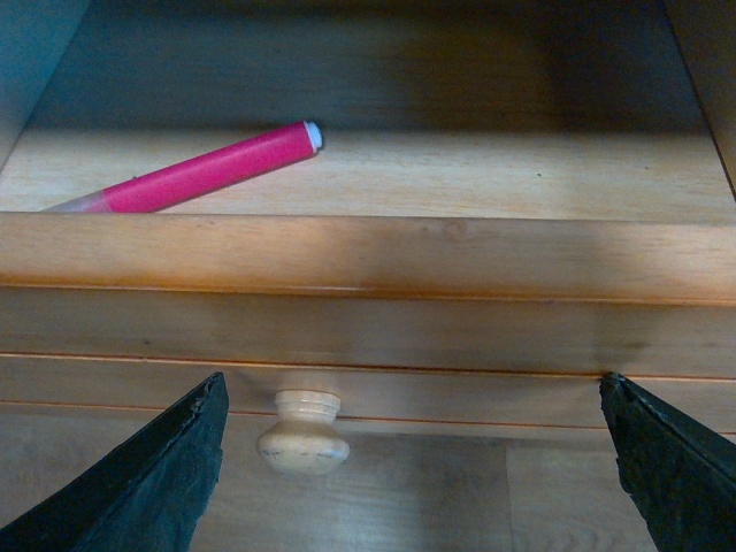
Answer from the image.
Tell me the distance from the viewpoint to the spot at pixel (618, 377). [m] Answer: 0.087 metres.
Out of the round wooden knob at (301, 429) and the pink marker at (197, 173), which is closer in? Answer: The round wooden knob.
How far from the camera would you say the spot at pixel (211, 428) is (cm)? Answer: 8.8 centimetres.
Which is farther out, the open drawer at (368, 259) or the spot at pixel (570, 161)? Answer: The spot at pixel (570, 161).
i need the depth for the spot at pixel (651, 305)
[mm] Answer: 74 millimetres.
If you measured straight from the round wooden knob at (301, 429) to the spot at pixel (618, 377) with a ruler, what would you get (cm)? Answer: 6.8 centimetres.
